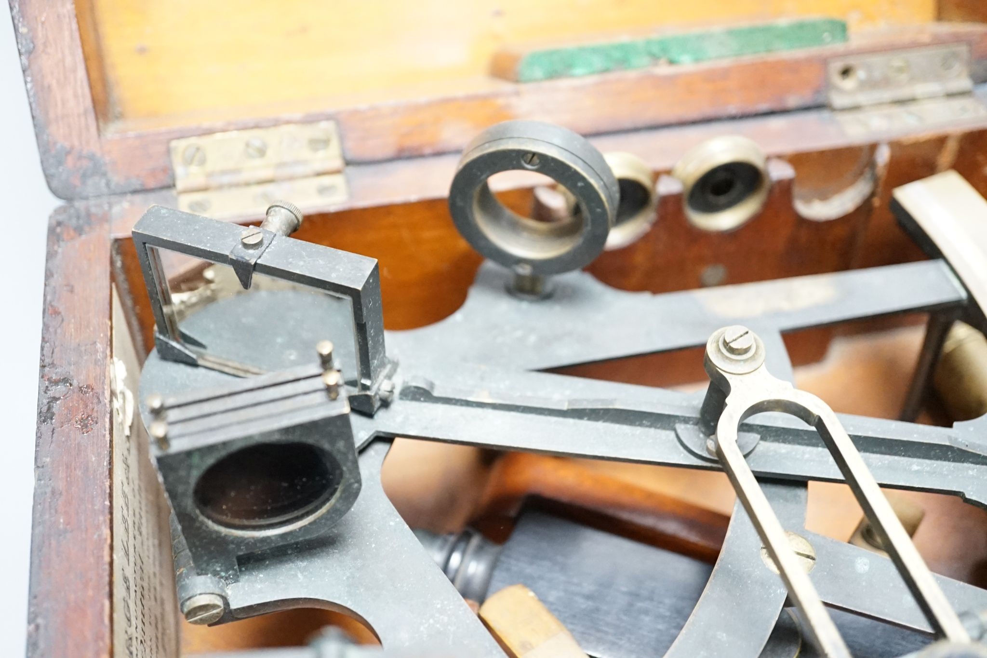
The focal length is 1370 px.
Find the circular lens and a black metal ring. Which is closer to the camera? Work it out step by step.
Circular lens: pixel (268, 484), depth ≈ 27.0 cm
Black metal ring: pixel (528, 232), depth ≈ 33.3 cm
Depths: 27.0 < 33.3
Closer: circular lens
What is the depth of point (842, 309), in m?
0.336
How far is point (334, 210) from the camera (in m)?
0.340
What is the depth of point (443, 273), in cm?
36.4
